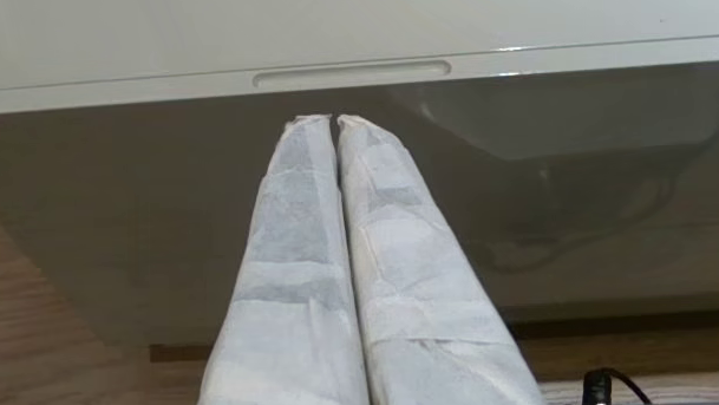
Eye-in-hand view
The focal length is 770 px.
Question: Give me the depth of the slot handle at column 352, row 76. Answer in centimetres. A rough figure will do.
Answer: Roughly 48 cm.

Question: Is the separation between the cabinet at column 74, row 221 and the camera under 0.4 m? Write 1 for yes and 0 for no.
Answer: 0

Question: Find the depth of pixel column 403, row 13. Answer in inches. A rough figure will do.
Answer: Roughly 20 in.

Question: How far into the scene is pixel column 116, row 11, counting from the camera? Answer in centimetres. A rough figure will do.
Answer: Roughly 50 cm.

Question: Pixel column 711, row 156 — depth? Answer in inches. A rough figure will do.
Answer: Roughly 24 in.

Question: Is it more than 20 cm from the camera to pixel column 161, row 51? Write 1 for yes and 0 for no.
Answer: 1

